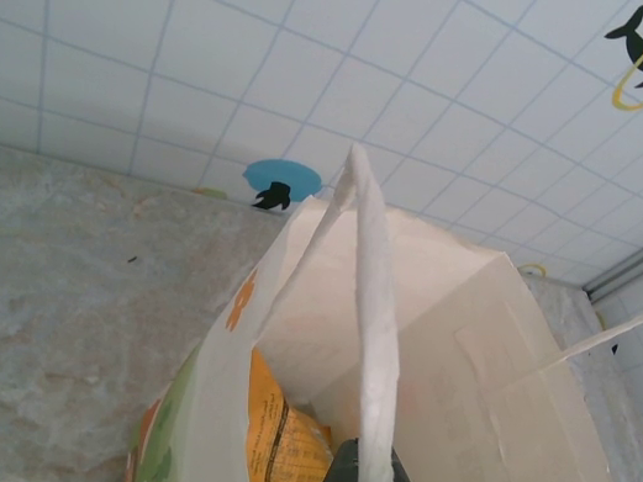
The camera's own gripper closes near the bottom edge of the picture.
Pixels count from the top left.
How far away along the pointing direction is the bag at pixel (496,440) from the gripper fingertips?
approx. 0.119 meters

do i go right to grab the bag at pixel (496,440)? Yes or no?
yes

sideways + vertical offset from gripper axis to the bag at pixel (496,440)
right: 0.070 meters / down: 0.108 meters

